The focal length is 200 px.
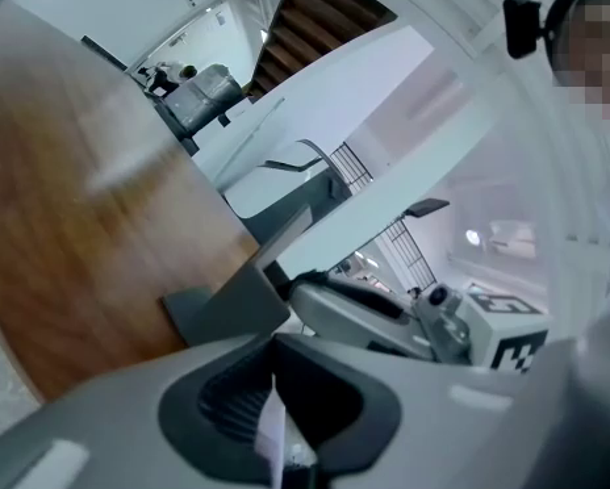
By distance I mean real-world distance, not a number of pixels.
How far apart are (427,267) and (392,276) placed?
58.72 inches

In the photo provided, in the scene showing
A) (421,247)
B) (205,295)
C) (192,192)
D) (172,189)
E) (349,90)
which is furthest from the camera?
(421,247)

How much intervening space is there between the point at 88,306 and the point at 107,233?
0.266 feet

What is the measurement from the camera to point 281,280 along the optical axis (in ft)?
0.743

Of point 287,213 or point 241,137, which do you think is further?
point 287,213

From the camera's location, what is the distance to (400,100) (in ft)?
14.008

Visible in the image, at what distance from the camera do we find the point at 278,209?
136.0cm

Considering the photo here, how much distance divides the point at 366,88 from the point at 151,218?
256.3 cm

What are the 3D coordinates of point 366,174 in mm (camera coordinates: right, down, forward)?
(2077, -2304, 6402)

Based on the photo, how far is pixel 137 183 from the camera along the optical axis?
0.215 meters

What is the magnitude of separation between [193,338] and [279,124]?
1530 millimetres

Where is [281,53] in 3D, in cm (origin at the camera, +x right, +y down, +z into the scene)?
(-19.0, -255.6, 200.2)

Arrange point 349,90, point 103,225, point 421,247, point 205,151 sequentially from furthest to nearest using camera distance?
point 421,247 → point 349,90 → point 205,151 → point 103,225

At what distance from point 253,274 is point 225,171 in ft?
4.034

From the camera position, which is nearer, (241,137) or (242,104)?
(241,137)

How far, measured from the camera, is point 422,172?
38.57 inches

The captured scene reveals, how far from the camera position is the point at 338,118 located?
225.6 centimetres

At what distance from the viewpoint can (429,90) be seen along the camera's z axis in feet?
12.238

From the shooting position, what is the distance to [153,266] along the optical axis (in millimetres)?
166

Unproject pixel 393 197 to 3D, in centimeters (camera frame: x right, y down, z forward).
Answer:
(45.8, -23.3, 98.8)

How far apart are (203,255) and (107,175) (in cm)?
17.6

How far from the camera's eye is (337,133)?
9.429ft

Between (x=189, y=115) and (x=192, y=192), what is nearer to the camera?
(x=192, y=192)
